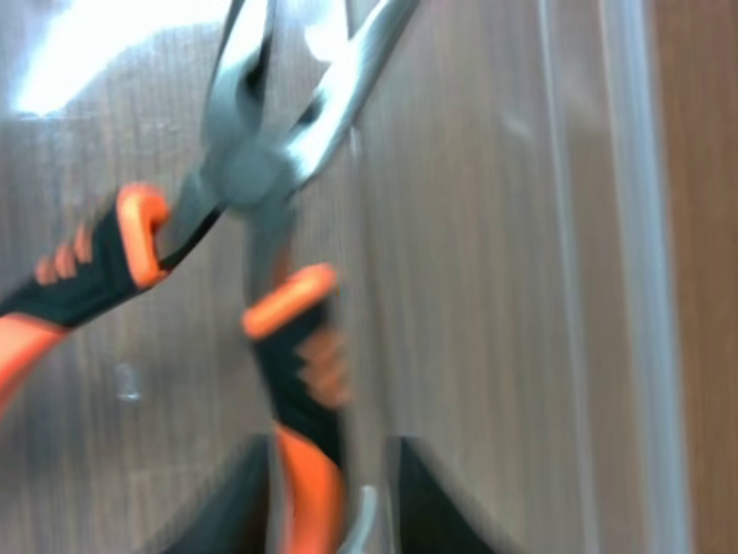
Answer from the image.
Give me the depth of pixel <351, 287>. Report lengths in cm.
Its depth is about 17.5 cm.
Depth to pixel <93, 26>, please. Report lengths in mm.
142 mm or so.
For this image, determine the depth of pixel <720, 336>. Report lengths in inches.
Around 9.9 in.
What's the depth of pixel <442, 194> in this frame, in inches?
Looks like 7.5 in.
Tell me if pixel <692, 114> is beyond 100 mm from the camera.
Yes.
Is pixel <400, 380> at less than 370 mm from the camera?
Yes.
